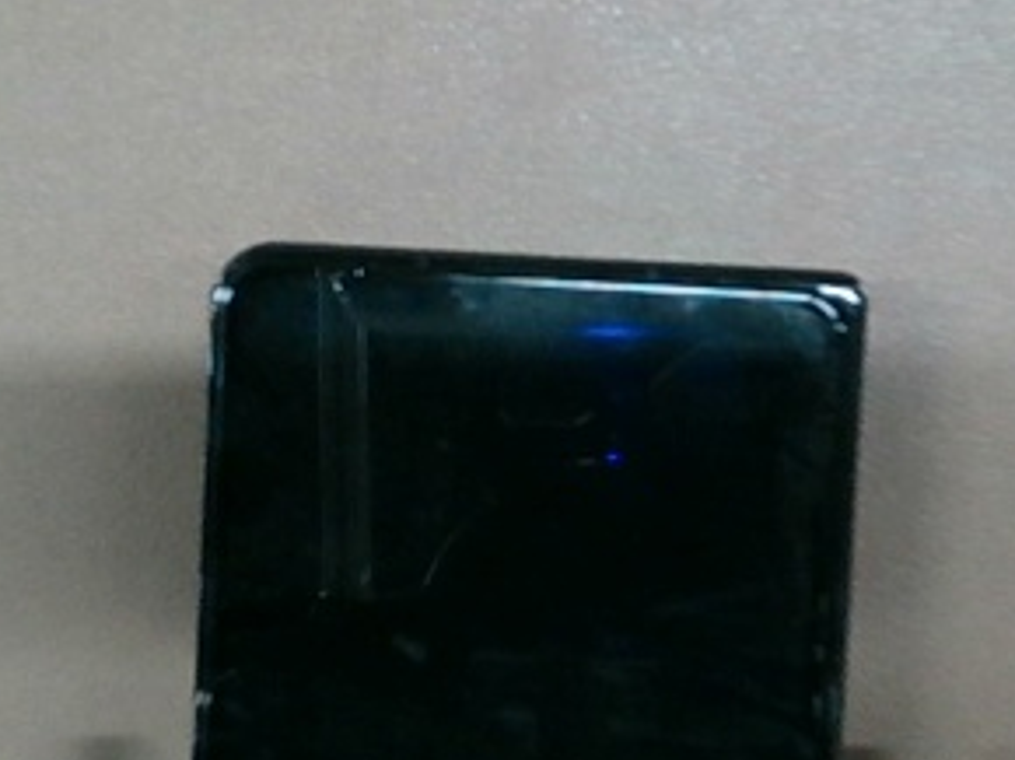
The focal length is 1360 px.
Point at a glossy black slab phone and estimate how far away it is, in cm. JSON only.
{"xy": [526, 513], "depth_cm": 14.2}
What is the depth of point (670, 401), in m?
0.142
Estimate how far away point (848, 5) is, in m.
0.151
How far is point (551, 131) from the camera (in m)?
0.153
